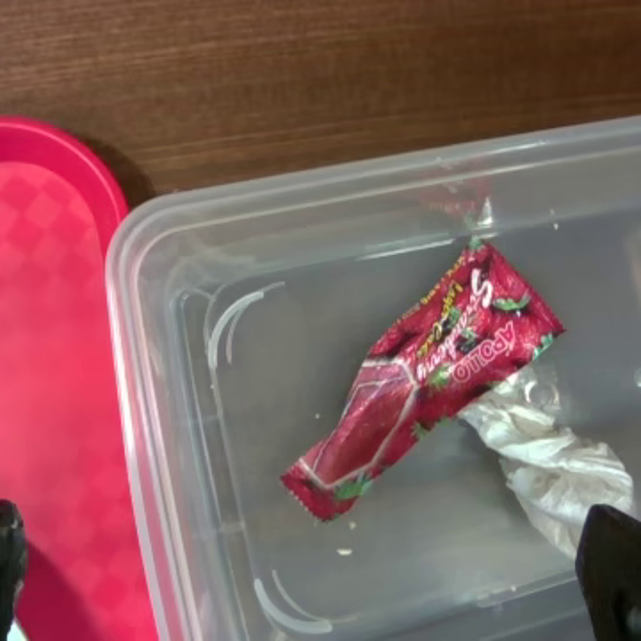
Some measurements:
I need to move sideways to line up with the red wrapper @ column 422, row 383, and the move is 5.0 cm right.
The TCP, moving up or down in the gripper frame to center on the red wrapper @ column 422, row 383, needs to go 5.4 cm down.
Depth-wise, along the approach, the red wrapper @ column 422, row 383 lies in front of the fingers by 13.7 cm.
